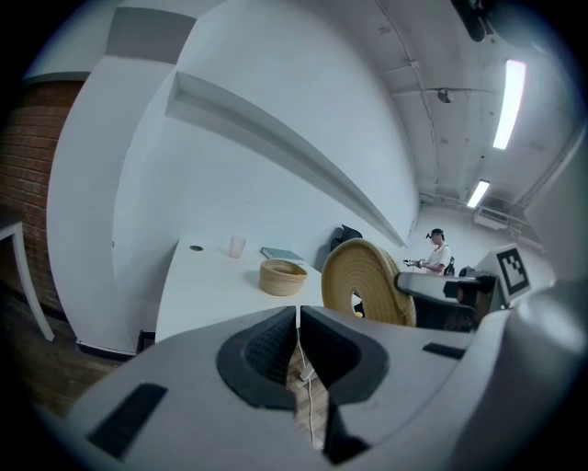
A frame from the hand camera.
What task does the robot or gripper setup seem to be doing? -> Handling a woven basket
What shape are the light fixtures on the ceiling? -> Long and rectangular
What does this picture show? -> A wide-angle view from a gripper shows a white room with a white table holding a cup and a tan basket, another round tan woven item held up near a robot arm, and a person standing in the background.
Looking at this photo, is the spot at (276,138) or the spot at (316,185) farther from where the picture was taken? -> The spot at (316,185)
